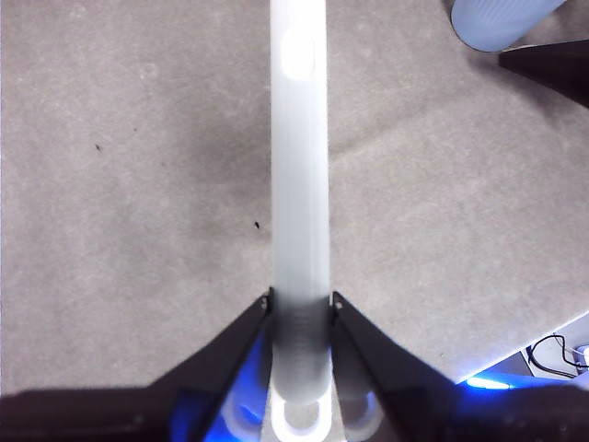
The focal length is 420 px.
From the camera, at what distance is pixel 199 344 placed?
272 millimetres

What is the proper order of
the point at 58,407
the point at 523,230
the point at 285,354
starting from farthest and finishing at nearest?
the point at 523,230
the point at 285,354
the point at 58,407

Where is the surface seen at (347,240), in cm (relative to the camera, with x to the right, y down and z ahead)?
(3.2, 1.4, 29.2)

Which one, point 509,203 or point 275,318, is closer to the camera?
point 275,318

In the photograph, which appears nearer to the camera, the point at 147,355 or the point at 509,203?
the point at 147,355

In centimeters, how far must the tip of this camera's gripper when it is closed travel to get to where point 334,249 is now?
16.0

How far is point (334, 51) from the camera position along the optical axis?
326 mm

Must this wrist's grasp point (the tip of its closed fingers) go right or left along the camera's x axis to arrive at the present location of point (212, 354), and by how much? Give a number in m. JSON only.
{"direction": "left", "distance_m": 0.019}

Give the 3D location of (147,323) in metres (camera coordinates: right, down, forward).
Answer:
(-0.100, 0.067, 0.273)

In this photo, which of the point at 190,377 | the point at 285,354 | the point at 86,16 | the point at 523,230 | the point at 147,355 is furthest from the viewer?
the point at 86,16

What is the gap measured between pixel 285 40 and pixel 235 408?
0.098m

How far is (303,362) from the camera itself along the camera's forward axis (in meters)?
0.119

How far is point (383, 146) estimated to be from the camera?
30.9 cm

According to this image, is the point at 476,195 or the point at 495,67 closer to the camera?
the point at 476,195

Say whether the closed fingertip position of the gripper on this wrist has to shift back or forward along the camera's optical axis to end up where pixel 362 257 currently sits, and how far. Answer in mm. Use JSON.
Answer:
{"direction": "forward", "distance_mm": 157}

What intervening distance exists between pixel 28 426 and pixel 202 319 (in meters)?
0.229

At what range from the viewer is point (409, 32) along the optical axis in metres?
0.333

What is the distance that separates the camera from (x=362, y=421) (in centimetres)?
9.2

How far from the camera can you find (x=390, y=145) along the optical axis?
0.310 meters

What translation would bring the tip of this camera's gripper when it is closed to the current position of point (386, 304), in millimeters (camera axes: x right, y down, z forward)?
(58, 30, 152)

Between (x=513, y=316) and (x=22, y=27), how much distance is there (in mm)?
416

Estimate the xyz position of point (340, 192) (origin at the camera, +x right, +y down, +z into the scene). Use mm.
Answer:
(28, -21, 300)

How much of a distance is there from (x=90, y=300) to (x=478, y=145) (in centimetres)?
29.3

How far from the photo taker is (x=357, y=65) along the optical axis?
1.064 ft

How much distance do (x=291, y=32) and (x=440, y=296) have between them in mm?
221

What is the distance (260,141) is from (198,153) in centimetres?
4.6

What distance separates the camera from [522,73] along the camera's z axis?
317 millimetres
